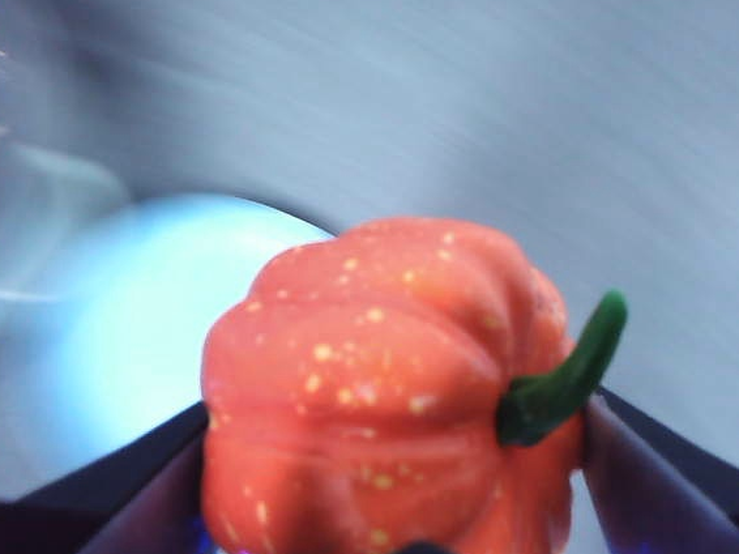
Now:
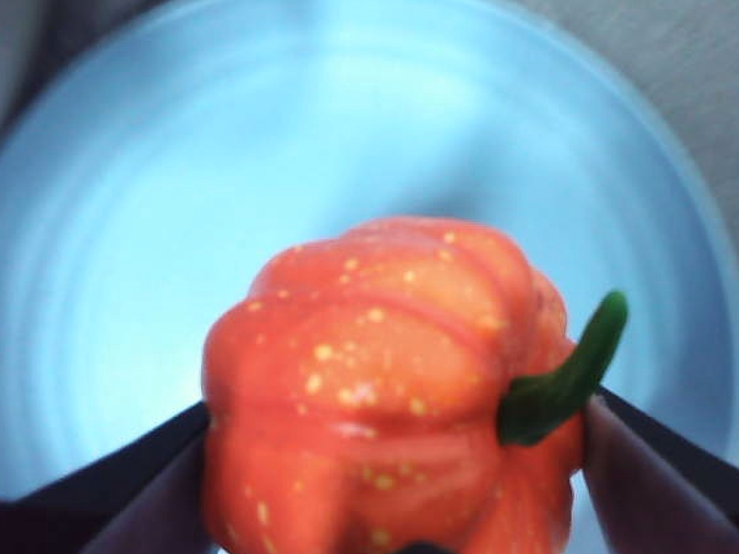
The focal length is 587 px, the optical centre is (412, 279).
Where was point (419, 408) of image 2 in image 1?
moved
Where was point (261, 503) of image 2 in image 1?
moved
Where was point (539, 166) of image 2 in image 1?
hidden
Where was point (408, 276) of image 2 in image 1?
moved
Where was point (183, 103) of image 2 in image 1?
[157, 256]
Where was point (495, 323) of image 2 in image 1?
moved
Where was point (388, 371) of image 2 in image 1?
moved
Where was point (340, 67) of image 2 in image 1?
[229, 237]
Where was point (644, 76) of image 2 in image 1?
hidden
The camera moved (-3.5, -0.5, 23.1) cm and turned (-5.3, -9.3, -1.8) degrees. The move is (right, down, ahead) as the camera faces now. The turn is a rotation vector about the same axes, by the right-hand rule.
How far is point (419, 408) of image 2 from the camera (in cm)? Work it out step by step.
Match in image 1: it moved, so can't triangulate
Estimated depth ≈ 7.9 cm
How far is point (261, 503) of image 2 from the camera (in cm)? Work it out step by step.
Match in image 1: it moved, so can't triangulate
Estimated depth ≈ 7.9 cm
